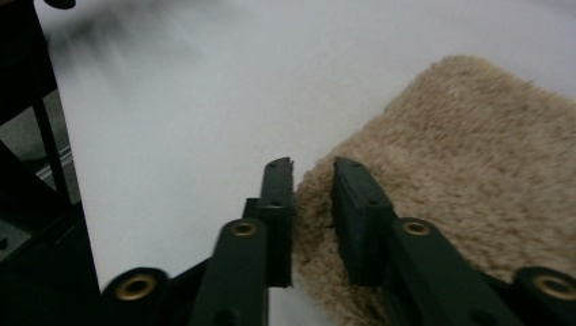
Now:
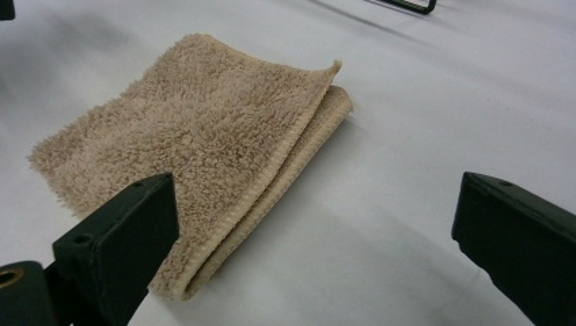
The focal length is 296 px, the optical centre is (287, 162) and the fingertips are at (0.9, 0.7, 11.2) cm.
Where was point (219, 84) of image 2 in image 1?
[540, 149]
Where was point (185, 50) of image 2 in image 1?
[454, 80]
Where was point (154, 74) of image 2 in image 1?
[414, 111]
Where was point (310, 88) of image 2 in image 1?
out of view
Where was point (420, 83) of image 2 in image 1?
out of view
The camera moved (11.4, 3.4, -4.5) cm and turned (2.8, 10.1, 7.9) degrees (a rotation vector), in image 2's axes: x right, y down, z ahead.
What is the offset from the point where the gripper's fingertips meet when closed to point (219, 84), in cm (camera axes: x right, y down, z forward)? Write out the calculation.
Match in image 1: (540, 149)
Lens distortion: small
Corrected for the turn = (540, 149) rotated by (-2.8, -10.1, -7.9) degrees = (458, 137)
Parallax in x = 458 − 219 = 239 px
Pixels from centre = 458 − 287 = 171 px
Depth = (focal length × move right − pixels from centre × move ahead) / parallax = (296 × 11.4 − 171 × (-4.5)) / 239 = (3374.4 − (-769.5)) / 239 = 4143.9 / 239 = 17.3 cm
Right of the camera = (x − centre x) × depth / focal length = (219 − 287) × 17.3 / 296 = -4.0 cm
Down from the camera = (y − centre y) × depth / focal length = (84 − 162) × 17.3 / 296 = -4.6 cm
Offset = (right, down, depth) − fingertips = (-4.0, -4.6, 17.3) − (0.9, 0.7, 11.2) = (-4.9, -5.3, 6.1) cm
Between the fingers? no
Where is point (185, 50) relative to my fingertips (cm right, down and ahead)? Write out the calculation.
Match in image 1: (454, 80)
Lens distortion: small
Corrected for the turn = (454, 80) rotated by (-2.8, -10.1, -7.9) degrees = (379, 84)
Parallax in x = 379 − 185 = 194 px
Pixels from centre = 379 − 287 = 92 px
Depth = (focal length × move right − pixels from centre × move ahead) / parallax = (296 × 11.4 − 92 × (-4.5)) / 194 = (3374.4 − (-414)) / 194 = 3788.4 / 194 = 19.5 cm
Right of the camera = (x − centre x) × depth / focal length = (185 − 287) × 19.5 / 296 = -6.7 cm
Down from the camera = (y − centre y) × depth / focal length = (50 − 162) × 19.5 / 296 = -7.4 cm
Offset = (right, down, depth) − fingertips = (-6.7, -7.4, 19.5) − (0.9, 0.7, 11.2) = (-7.6, -8.1, 8.3) cm
Between the fingers? no
